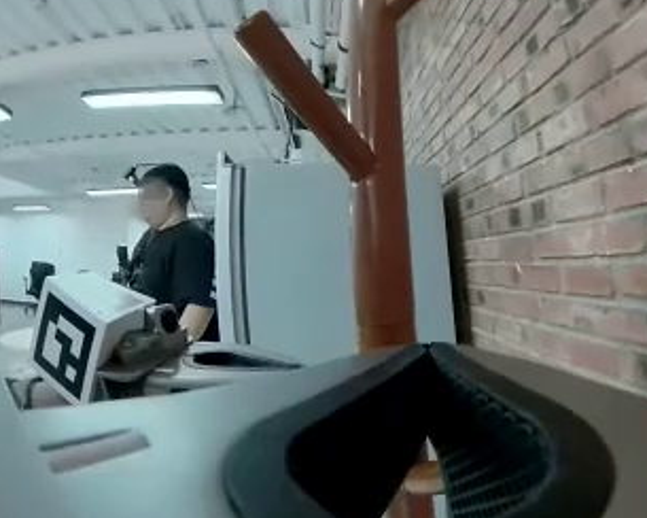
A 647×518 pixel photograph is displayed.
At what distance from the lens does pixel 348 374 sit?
0.314ft

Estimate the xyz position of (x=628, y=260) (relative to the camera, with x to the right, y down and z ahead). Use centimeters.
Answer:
(35.8, 1.8, 27.1)

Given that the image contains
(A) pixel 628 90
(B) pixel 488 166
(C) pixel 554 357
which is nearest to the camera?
(A) pixel 628 90

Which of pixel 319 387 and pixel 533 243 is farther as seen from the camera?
pixel 533 243

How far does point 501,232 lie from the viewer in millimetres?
588

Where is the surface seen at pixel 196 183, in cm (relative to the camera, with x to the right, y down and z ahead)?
(-192.5, -104.9, 484.0)

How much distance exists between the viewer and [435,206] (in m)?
0.749

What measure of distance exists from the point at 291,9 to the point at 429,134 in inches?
64.71

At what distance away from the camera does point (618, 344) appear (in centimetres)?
30.1

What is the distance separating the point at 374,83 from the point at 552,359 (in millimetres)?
542

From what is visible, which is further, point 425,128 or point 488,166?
point 425,128

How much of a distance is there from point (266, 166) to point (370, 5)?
613 millimetres

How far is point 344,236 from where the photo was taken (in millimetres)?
747

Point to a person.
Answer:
(168, 257)

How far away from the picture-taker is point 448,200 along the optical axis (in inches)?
34.14

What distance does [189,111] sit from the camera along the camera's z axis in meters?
3.415

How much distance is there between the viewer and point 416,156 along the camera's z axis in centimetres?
115.8

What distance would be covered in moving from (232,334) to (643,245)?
0.773 m
